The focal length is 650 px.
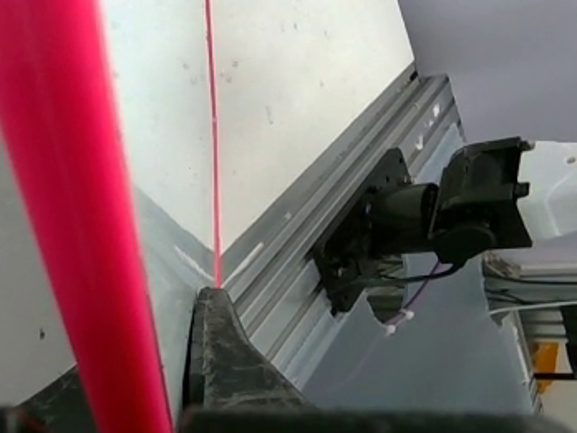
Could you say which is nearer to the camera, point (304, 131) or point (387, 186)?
point (304, 131)

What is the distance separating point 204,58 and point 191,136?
5.9 cm

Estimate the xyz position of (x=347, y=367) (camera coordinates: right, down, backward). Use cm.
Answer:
(5.0, 13.1, -57.1)

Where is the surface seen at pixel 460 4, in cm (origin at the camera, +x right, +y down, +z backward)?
(19.5, -24.3, -77.6)

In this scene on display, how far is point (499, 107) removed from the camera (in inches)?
32.47

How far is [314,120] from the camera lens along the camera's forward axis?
56.4 centimetres

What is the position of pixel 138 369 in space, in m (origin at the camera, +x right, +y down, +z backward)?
(-0.014, 0.014, -0.059)

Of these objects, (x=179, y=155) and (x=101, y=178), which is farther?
(x=179, y=155)

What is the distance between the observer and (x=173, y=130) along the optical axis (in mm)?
413

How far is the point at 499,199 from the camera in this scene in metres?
0.513

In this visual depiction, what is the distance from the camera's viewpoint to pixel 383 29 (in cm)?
70.1

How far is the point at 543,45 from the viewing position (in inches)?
30.16

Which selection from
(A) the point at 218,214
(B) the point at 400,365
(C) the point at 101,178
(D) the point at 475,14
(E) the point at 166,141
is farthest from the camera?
(D) the point at 475,14

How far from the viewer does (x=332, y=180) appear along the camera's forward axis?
1.903ft

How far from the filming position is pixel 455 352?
0.786 meters

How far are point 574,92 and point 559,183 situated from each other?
1.090 ft

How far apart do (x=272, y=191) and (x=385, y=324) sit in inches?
8.23

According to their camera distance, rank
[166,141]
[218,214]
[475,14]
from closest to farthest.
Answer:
[166,141] < [218,214] < [475,14]

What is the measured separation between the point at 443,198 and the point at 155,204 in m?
0.258

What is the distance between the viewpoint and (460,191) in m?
0.535

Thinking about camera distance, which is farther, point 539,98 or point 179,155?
point 539,98

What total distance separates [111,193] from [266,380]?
50 mm

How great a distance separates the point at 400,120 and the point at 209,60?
0.315 meters
